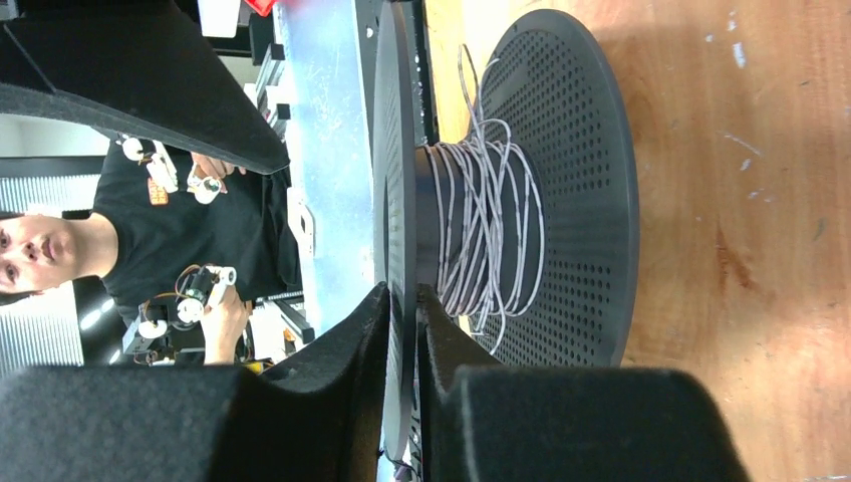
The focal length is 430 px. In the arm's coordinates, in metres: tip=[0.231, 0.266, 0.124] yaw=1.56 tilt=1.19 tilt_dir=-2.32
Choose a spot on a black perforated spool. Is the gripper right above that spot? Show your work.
Black perforated spool: at (551, 92)
Going straight down, the gripper lands at: (508, 277)
Error right in the image ≈ -0.001 m
Error up in the image ≈ 0.072 m
Image right, in the arm's axes = (cos(yaw), sin(yaw)) = (cos(1.56), sin(1.56)) = (0.011, 1.000)
Image up, in the arm's axes = (-sin(yaw), cos(yaw)) = (-1.000, 0.011)
Move = error right · image right + error up · image up = -0.001 · (0.011, 1.000) + 0.072 · (-1.000, 0.011) = (-0.072, 0.000) m
Target = tip + move = (0.231, 0.266) + (-0.072, 0.000) = (0.159, 0.266) m
Distance to move = √((-0.072)² + 0.000²) = 0.072 m
Lined up (within 0.02 m)? 0.072 ≥ 0.02, so no
